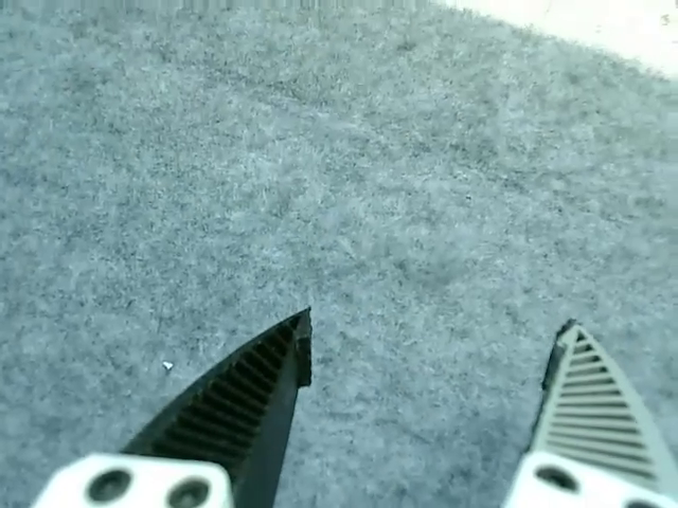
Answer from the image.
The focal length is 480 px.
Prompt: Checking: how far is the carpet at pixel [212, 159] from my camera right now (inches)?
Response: That's 6.8 inches.

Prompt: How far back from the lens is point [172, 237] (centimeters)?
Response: I'd say 16.3 centimeters.

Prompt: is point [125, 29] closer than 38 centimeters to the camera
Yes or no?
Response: Yes

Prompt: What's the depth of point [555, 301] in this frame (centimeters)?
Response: About 15.5 centimeters from the camera.

